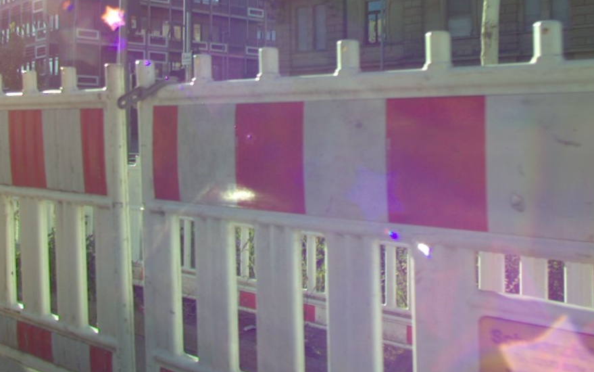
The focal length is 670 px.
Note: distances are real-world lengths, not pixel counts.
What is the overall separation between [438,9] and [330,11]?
537cm

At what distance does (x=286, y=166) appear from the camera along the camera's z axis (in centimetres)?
1978

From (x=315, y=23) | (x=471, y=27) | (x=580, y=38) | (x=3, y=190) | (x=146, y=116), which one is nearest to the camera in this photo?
(x=3, y=190)

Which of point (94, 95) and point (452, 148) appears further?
point (452, 148)

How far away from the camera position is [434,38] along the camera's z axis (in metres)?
31.0

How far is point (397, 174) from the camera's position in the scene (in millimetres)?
15877

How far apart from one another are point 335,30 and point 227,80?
107ft

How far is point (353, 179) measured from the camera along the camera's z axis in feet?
51.3

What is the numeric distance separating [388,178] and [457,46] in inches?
652

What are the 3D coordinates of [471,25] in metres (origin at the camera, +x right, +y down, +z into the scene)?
(7.58, -6.88, 30.20)

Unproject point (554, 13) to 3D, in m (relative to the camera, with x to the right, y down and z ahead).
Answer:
(10.36, -6.84, 28.27)

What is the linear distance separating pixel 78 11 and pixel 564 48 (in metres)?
42.9

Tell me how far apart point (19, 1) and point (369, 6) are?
43.2 m

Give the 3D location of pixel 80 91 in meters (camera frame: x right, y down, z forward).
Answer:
(-0.67, -0.28, 2.01)

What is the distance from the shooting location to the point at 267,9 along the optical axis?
118ft

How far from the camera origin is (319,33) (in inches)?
1359

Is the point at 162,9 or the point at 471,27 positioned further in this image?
the point at 162,9

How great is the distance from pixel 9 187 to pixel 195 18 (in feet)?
178

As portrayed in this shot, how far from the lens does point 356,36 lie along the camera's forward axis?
33.2 m

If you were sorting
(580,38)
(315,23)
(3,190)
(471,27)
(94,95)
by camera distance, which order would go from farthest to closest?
(315,23) → (471,27) → (580,38) → (3,190) → (94,95)

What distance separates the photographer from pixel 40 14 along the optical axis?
55895mm

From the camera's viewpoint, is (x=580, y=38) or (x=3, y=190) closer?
(x=3, y=190)

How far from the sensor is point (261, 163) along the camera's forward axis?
17728 mm
